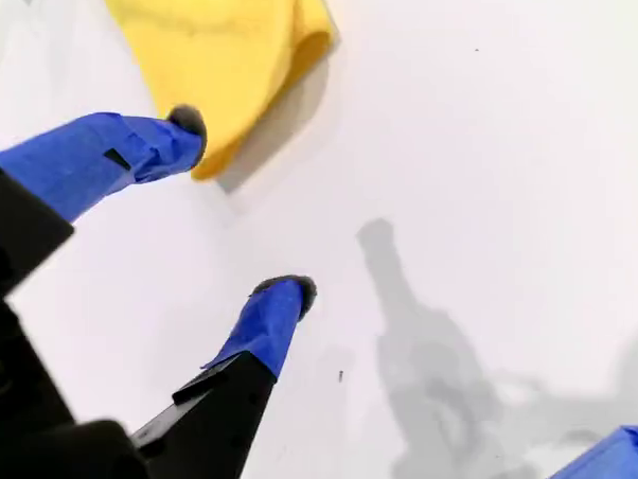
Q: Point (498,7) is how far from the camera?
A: The depth is 6.5 in.
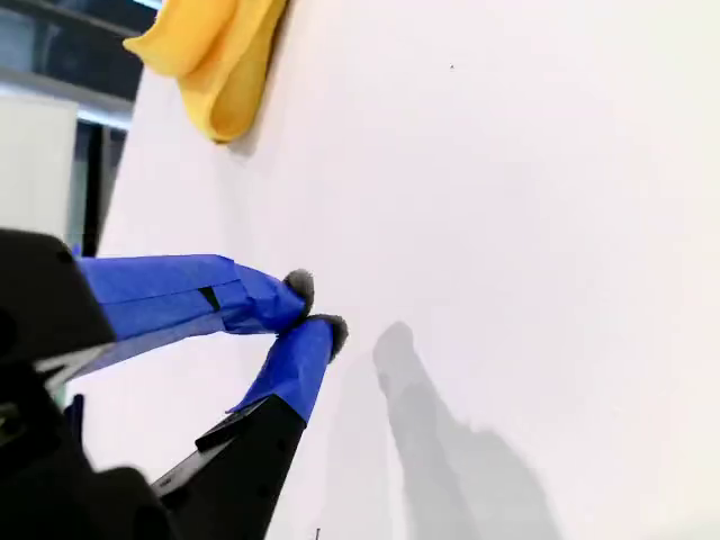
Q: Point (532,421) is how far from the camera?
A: The depth is 4.8 in.
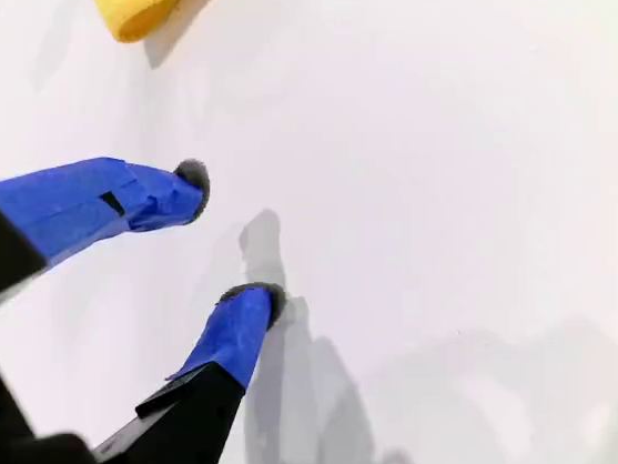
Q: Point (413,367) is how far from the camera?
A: The depth is 5.5 in.
